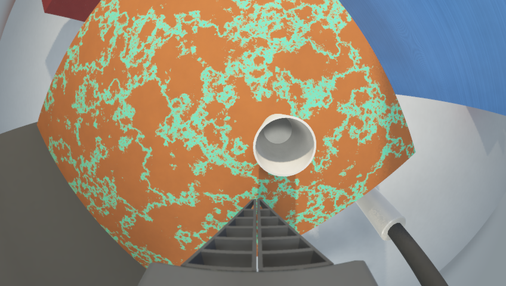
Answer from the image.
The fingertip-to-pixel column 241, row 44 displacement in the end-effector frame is 2.7 cm to the left, 17.5 cm up and 21.6 cm forward.
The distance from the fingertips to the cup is 21.0 cm.
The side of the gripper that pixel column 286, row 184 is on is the right.
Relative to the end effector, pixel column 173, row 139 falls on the left.
